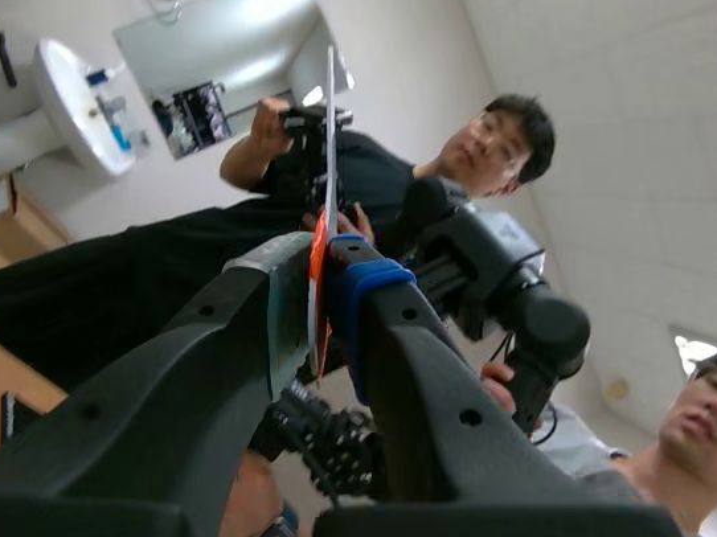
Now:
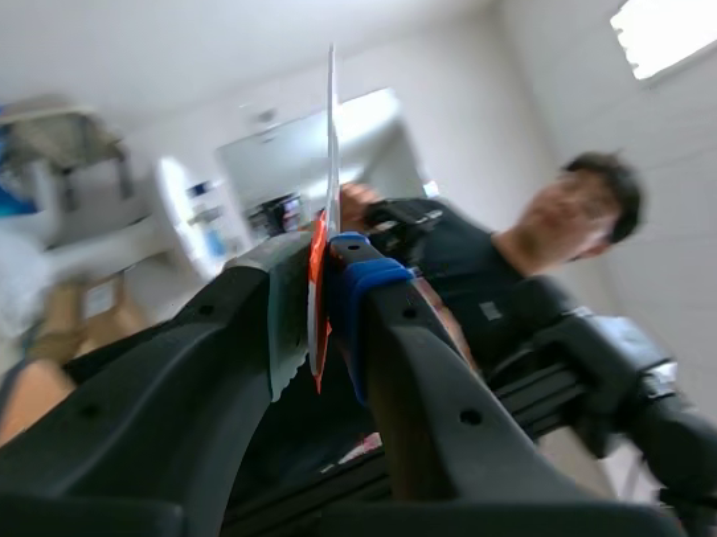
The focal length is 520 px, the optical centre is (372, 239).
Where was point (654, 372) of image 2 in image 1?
[528, 263]
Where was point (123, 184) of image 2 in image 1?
[5, 70]
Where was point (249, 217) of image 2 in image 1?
[158, 109]
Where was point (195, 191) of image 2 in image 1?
[90, 80]
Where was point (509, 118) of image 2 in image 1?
[432, 4]
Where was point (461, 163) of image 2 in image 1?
[381, 52]
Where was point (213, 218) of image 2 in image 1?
[115, 111]
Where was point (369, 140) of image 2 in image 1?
[288, 24]
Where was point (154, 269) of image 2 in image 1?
[52, 165]
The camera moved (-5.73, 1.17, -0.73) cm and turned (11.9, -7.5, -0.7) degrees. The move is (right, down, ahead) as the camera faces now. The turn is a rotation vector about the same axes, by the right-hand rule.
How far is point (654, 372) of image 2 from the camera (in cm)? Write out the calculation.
Match in image 1: (528, 263)
Lens distortion: small
With the camera's turn undone = (528, 263) rotated by (-11.9, 7.5, 0.7) degrees = (612, 381)
Parallax in x = 612 - 654 = -42 px
Pixels from centre = 612 - 372 = 240 px
Depth = (focal length * move right - pixels from centre * move ahead) / parallax = (520 * (-5.73) - 240 * (-0.73)) / (-42) = (-2979.6 - (-175.2)) / (-42) = -2804.4 / (-42) = 66.8 cm
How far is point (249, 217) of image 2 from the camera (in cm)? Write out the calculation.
Match in image 1: (158, 109)
Lens distortion: small
With the camera's turn undone = (158, 109) rotated by (-11.9, 7.5, 0.7) degrees = (240, 221)
Parallax in x = 240 - 249 = -9 px, too small to triangulate
Depth ≈ 246.6 cm
